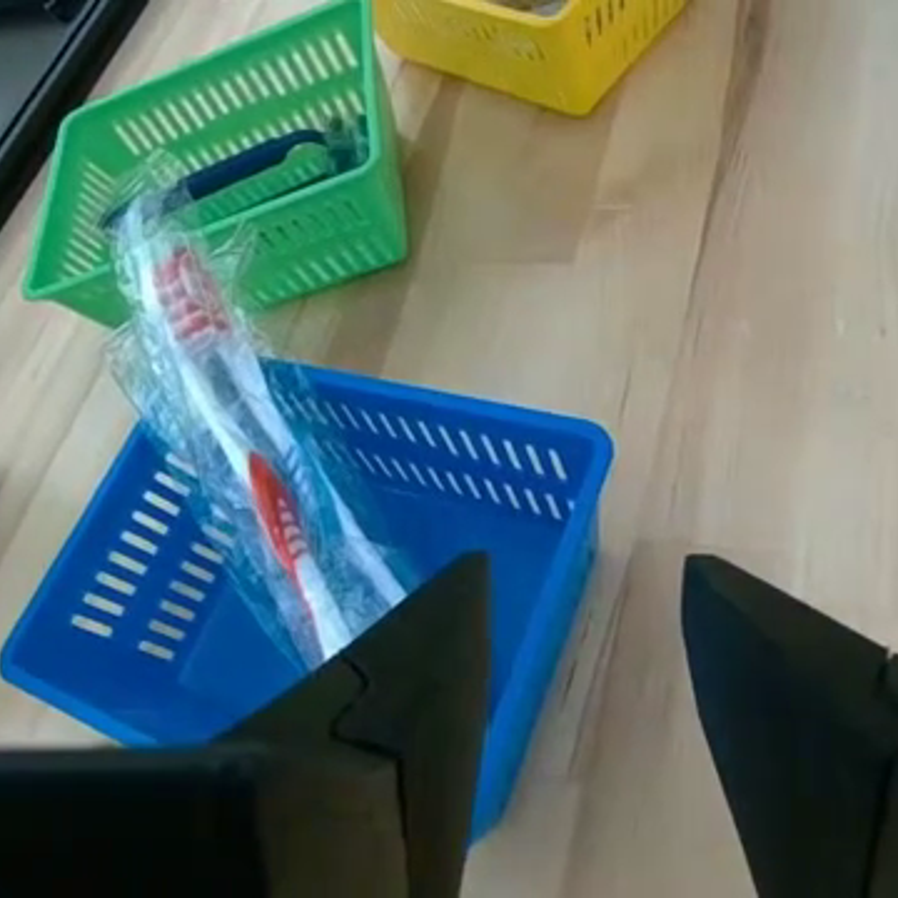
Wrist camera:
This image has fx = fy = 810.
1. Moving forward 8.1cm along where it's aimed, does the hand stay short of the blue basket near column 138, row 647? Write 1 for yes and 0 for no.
1
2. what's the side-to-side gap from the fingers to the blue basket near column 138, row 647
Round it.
left by 5in
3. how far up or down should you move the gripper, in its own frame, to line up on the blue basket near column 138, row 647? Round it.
down by 4in
